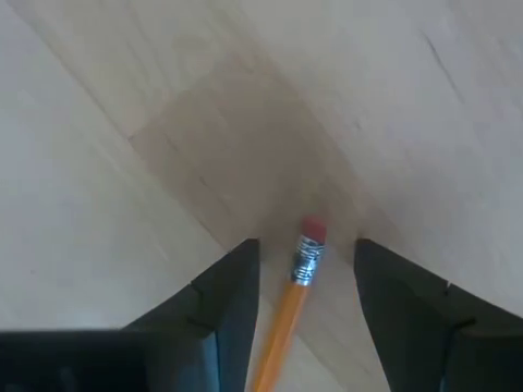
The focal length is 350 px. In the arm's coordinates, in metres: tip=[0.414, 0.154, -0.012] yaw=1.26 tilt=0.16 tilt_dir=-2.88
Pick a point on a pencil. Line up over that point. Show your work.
Pencil: at (292, 310)
Spot straight below the gripper: (316, 254)
Error right in the image ≈ -0.007 m
Error up in the image ≈ -0.020 m
Image right, in the arm's axes = (cos(yaw), sin(yaw)) = (cos(1.26), sin(1.26)) = (0.306, 0.952)
Image up, in the arm's axes = (-sin(yaw), cos(yaw)) = (-0.952, 0.306)
Move = error right * image right + error up * image up = -0.007 * (0.306, 0.952) + (-0.020) * (-0.952, 0.306) = (0.017, -0.013) m
New position = tip + move = (0.414, 0.154) + (0.017, -0.013) = (0.431, 0.141) m
Distance to move = sqrt(0.017^2 + (-0.013)^2) = 0.021 m
Lined up already (within 0.02 m)? 0.021 >= 0.02, so no
